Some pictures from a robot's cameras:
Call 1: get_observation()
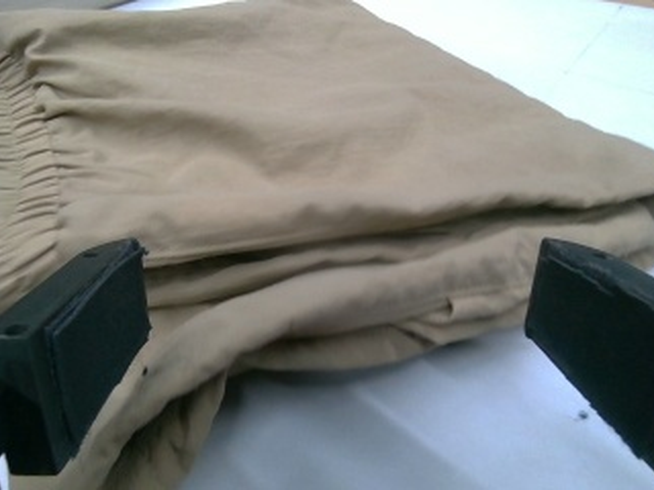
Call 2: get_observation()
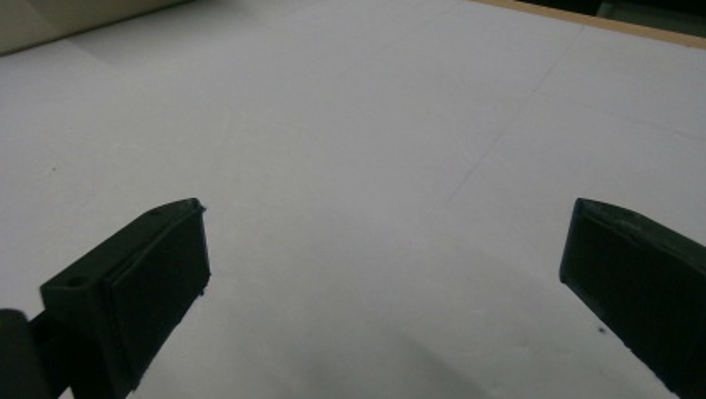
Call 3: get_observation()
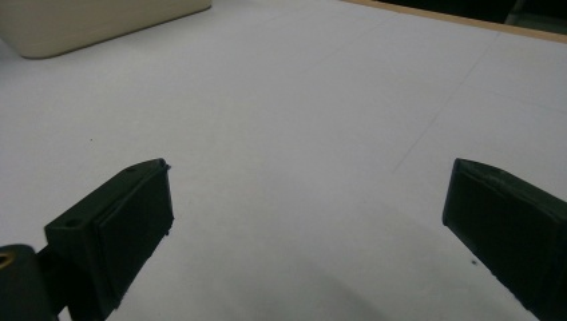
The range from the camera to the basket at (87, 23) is 30.9 centimeters.
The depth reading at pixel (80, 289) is 5.9 centimeters.
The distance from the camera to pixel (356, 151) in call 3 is 19.1 centimeters.
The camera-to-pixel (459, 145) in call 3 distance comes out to 19.4 centimeters.
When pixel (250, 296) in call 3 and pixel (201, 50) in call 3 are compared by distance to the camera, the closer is pixel (250, 296) in call 3.
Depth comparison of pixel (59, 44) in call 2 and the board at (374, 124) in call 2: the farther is pixel (59, 44) in call 2.
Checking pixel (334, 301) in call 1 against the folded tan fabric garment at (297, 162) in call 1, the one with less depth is pixel (334, 301) in call 1.
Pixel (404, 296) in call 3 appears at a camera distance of 12.4 centimeters.
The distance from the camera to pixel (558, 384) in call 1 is 13.9 centimeters.
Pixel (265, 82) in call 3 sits 25.8 centimeters from the camera.
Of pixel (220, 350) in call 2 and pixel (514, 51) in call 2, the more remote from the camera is pixel (514, 51) in call 2.
